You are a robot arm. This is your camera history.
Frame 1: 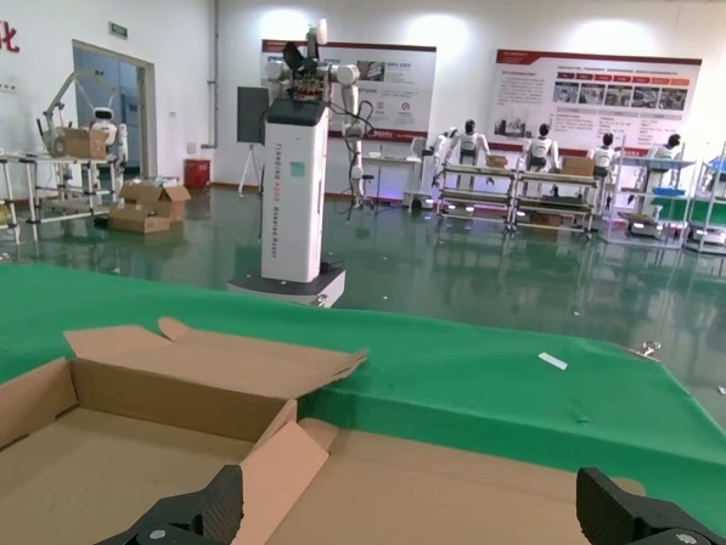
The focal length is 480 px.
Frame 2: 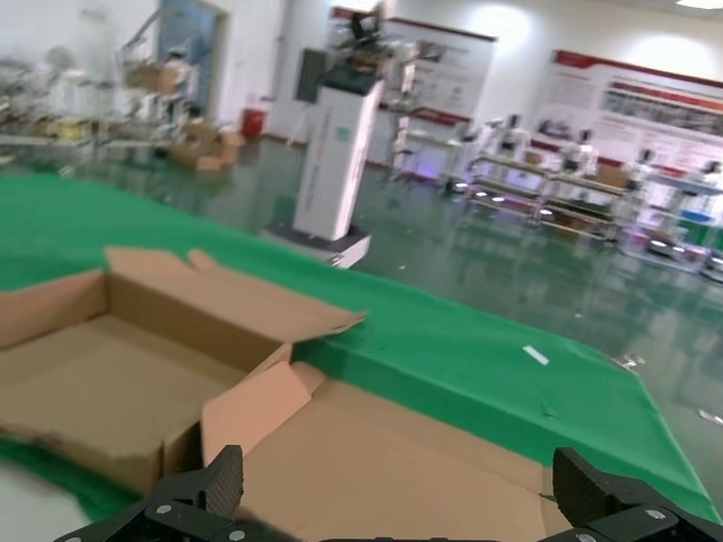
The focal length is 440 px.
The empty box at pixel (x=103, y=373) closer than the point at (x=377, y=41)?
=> Yes
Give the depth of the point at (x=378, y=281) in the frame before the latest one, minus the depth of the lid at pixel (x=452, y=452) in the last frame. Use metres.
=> 3.26 meters
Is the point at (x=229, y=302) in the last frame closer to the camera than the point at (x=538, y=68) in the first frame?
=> Yes
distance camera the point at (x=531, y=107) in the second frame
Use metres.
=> Around 5.79 meters
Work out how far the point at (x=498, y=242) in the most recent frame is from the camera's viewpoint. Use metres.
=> Around 4.59 meters
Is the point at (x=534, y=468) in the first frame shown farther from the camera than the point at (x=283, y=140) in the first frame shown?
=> No
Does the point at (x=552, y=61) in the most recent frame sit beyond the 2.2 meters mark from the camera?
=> Yes
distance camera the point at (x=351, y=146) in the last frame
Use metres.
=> Around 2.41 meters
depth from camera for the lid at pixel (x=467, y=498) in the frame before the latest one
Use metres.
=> Around 0.39 meters
